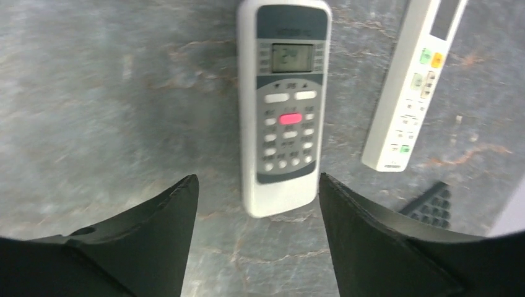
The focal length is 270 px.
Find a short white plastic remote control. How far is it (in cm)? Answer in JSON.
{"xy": [433, 18], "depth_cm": 18.2}
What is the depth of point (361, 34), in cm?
18.4
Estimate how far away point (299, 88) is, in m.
0.158
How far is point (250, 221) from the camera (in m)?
0.197
